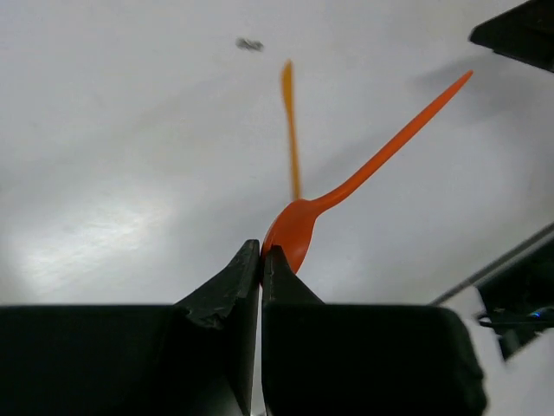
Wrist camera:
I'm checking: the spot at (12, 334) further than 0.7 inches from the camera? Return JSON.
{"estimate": true}
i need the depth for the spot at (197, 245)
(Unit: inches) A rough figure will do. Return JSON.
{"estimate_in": 14}
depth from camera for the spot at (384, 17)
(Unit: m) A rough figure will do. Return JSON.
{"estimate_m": 0.44}
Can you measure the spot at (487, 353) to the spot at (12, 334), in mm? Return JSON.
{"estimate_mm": 565}
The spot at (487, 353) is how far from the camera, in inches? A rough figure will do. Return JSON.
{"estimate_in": 18}
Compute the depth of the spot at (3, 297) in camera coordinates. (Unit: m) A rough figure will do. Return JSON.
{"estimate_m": 0.32}
